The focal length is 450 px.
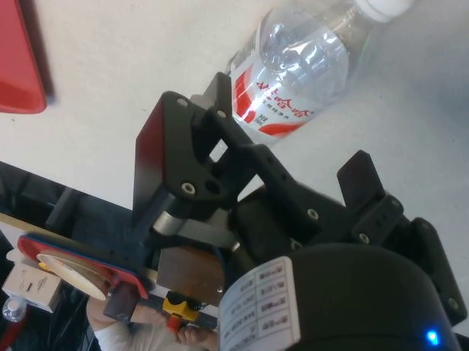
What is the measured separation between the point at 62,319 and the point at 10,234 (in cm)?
291.3

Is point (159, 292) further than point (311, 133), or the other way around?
point (159, 292)

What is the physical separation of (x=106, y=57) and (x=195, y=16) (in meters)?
0.108

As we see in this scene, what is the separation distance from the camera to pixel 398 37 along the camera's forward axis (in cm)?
28.1

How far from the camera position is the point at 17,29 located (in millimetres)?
366

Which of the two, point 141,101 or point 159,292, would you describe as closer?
point 141,101

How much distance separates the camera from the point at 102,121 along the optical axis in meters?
0.483

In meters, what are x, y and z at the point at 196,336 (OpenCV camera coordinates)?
(-0.126, 0.534, 1.501)

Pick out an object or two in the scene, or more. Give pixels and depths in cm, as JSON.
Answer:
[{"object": "bottle", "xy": [301, 69], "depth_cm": 24.7}, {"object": "tray", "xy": [18, 61], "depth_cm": 43.5}]

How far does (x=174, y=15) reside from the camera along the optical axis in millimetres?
324

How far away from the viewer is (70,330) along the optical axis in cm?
398.7

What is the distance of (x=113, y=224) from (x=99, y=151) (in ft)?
7.835

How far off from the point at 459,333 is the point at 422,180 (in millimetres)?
422

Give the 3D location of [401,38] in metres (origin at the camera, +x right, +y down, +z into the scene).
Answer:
(0.102, -0.084, 0.281)

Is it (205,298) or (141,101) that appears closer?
(141,101)

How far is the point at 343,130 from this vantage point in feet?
1.217

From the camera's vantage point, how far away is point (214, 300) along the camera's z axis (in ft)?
3.762

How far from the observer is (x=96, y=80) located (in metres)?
0.422
